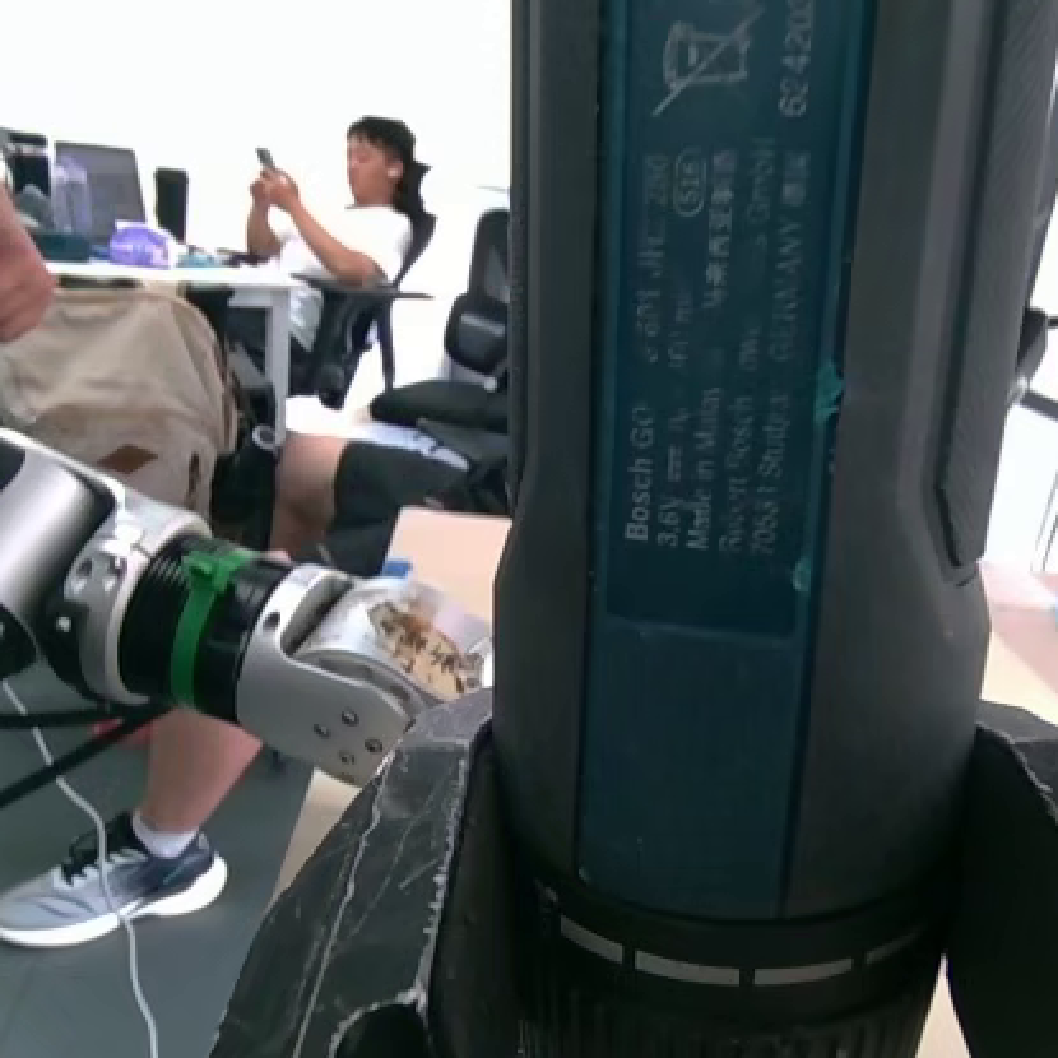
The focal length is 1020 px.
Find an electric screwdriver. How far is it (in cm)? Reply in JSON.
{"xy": [776, 197], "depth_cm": 5.9}
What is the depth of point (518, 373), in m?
0.069
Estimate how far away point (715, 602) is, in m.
0.066
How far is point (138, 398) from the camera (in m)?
1.146
